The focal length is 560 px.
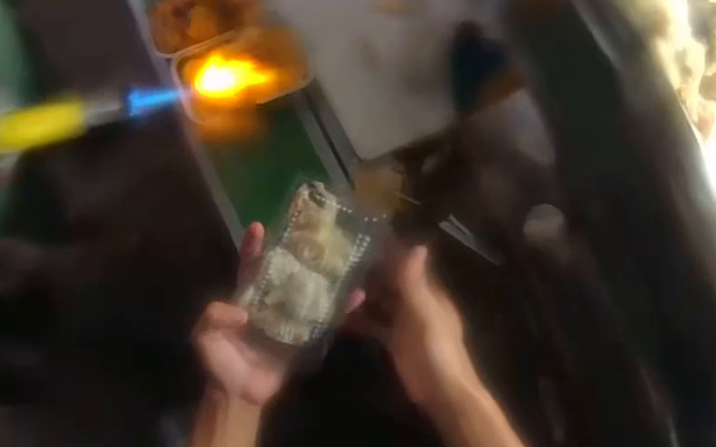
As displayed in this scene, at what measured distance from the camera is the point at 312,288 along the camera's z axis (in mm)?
464

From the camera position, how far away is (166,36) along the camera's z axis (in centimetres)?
62.2

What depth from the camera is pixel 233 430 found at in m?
0.480

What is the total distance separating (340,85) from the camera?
64.9 cm

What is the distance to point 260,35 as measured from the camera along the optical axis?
643mm

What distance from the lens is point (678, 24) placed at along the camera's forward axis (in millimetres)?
413

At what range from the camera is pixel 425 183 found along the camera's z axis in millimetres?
639

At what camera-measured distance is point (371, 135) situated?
642mm
